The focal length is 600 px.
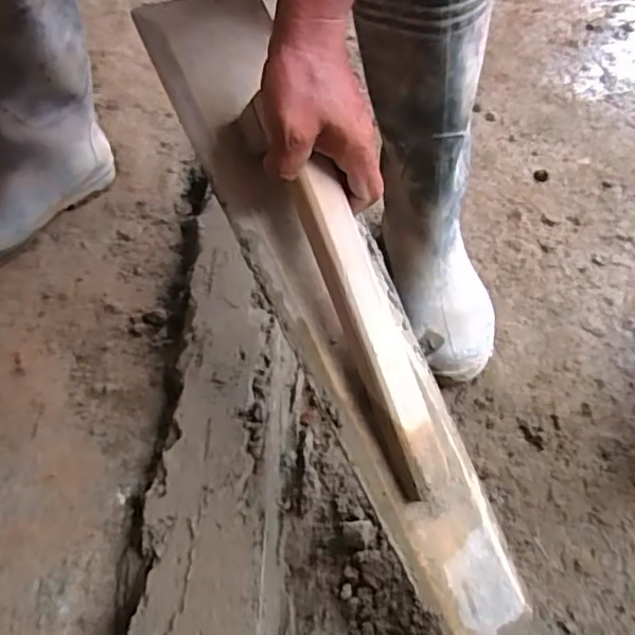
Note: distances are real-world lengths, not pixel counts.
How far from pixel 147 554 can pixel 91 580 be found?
0.209ft

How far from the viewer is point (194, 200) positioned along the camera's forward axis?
86.3 cm

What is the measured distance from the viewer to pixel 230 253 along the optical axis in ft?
2.378

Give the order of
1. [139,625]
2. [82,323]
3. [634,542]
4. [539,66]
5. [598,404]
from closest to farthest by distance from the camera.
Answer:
1. [139,625]
2. [634,542]
3. [598,404]
4. [82,323]
5. [539,66]

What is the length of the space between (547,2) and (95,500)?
3.610 ft

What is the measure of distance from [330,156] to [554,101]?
67.0cm

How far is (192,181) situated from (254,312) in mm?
291

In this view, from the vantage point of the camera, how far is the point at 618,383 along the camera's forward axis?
2.130ft

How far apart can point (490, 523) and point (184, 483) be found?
27.4 cm

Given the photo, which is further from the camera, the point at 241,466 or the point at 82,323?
the point at 82,323

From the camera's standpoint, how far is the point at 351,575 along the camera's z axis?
55.8 cm

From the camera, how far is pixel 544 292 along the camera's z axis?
2.381 feet

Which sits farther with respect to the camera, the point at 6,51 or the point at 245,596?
the point at 6,51

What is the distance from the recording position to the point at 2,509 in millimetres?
570

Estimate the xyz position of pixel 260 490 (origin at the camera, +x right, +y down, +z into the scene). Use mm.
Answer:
(-54, 162, 556)

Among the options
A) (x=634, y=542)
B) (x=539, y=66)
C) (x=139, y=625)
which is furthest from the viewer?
(x=539, y=66)

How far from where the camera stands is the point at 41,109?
0.702 metres

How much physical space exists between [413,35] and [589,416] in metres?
0.401

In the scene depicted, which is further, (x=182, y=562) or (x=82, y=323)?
(x=82, y=323)

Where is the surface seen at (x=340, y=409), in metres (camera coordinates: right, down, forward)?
(0.018, 0.073, 0.472)

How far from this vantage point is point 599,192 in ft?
2.728

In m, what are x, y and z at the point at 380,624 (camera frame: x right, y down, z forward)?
(0.056, 0.276, 0.533)

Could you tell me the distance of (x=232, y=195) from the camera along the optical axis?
48.4cm
